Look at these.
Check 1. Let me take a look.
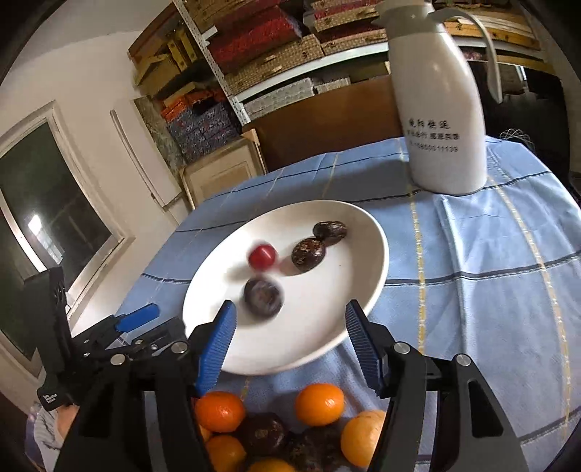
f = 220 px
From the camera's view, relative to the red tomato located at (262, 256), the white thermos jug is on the right.
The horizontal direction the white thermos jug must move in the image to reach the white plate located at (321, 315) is left.
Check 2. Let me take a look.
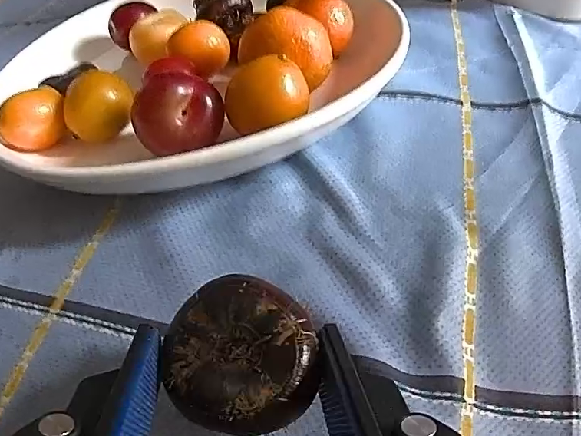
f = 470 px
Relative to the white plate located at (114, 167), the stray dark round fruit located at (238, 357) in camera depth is closer.
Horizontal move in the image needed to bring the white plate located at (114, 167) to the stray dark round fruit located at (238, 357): right.
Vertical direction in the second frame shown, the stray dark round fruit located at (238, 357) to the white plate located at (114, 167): up.
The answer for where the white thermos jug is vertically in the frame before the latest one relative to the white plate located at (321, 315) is up.
